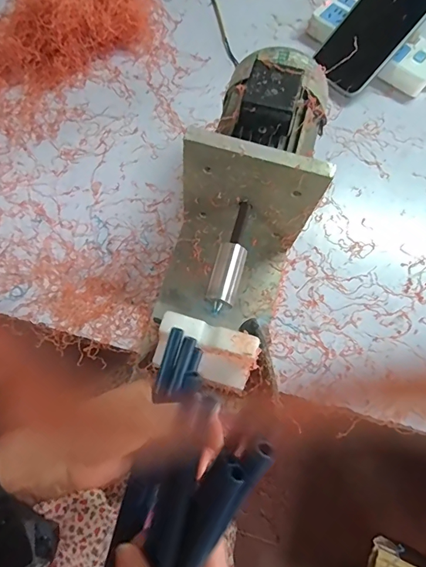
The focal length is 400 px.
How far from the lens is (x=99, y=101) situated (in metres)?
0.465

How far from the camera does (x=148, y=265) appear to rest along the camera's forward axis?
403 millimetres

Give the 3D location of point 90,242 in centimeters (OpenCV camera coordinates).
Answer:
(-12.7, -4.3, 40.6)

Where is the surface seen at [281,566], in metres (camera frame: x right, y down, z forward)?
(0.170, 0.710, 1.012)

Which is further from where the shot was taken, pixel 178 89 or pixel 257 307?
pixel 178 89

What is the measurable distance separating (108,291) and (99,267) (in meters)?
0.028

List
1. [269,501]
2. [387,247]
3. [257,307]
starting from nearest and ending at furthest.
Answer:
1. [257,307]
2. [387,247]
3. [269,501]

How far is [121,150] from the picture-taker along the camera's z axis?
1.464 feet

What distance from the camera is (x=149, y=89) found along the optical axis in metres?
0.475

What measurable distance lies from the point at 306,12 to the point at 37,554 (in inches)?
25.70

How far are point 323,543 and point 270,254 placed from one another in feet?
3.074

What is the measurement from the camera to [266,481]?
102.1 centimetres

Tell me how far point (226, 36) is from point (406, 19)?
0.701ft

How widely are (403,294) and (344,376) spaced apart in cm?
10.9

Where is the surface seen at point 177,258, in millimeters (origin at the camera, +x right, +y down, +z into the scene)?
(-36, -25, 393)

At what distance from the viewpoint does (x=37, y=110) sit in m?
0.453

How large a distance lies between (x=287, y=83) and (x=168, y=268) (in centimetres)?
19.6

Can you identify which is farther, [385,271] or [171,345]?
[385,271]

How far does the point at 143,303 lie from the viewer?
38.9 cm

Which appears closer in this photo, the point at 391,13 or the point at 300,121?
the point at 300,121

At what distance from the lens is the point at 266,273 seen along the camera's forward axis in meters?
0.396

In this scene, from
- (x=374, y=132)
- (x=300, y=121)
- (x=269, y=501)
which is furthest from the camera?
(x=269, y=501)

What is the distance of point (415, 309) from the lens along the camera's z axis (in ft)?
1.336
